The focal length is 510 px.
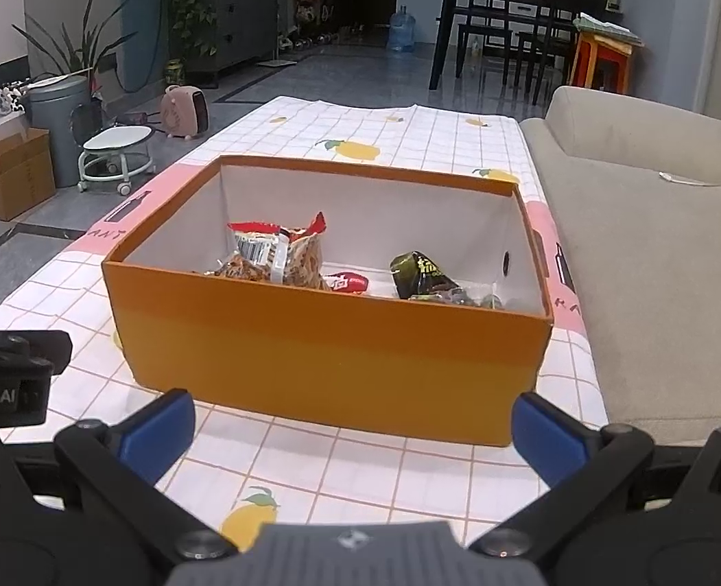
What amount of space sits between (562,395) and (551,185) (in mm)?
488

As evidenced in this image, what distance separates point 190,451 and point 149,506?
29.1cm

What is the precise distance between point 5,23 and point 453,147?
1.93 meters

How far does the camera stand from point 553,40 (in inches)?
122.44

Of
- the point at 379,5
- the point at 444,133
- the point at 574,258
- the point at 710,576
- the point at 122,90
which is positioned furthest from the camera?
the point at 379,5

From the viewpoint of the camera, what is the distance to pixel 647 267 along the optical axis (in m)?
0.56

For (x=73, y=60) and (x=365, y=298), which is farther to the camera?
(x=73, y=60)

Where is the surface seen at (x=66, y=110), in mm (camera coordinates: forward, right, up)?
(1516, -1032, 633)

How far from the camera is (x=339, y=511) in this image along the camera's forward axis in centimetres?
29.7

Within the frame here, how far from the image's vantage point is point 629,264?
567 mm

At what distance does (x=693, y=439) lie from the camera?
0.36m

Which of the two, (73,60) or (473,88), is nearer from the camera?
(73,60)

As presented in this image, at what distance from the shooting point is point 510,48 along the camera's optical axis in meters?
3.57

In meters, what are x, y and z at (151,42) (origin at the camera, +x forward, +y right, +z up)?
(2.598, -1.234, 1.470)

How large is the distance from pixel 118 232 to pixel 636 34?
2.94 meters

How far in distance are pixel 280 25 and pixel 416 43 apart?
51.94 inches

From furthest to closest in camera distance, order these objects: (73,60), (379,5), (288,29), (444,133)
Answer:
(379,5) → (288,29) → (73,60) → (444,133)

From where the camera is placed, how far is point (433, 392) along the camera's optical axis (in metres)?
0.32

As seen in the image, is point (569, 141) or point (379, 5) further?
point (379, 5)

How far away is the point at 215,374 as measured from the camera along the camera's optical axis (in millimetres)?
342

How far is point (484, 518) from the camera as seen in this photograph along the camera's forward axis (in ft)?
0.96

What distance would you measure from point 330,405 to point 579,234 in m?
0.45

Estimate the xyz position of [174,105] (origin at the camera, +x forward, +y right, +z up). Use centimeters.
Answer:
(201.6, -80.2, 80.5)
